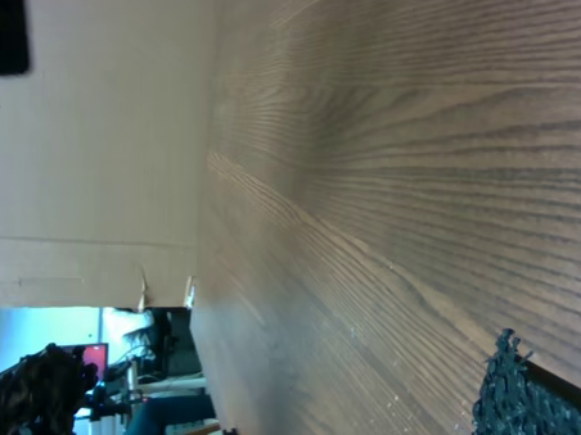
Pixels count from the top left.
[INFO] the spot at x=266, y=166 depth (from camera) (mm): 546
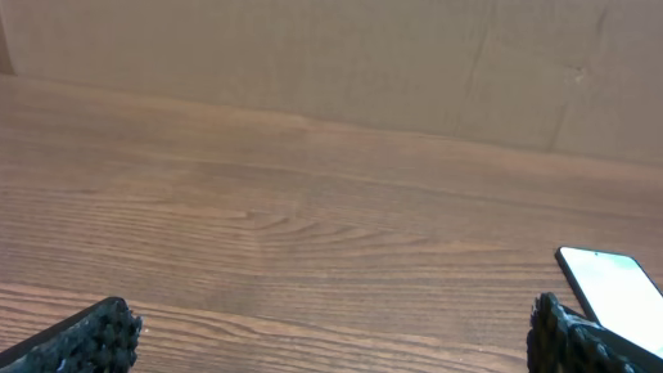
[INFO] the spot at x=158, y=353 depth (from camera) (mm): 271
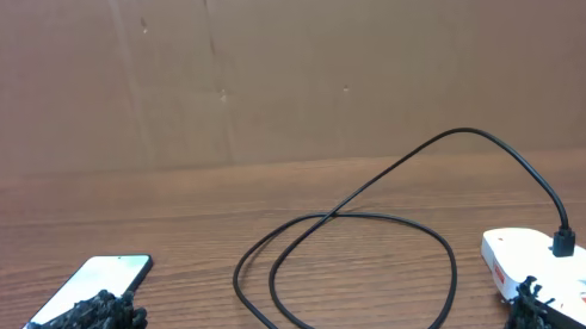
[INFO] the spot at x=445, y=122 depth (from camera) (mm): 595
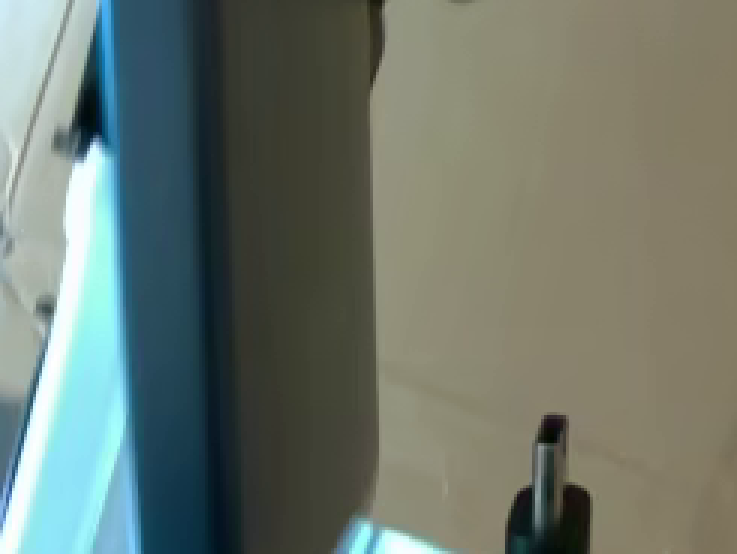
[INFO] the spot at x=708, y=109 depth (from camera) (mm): 822
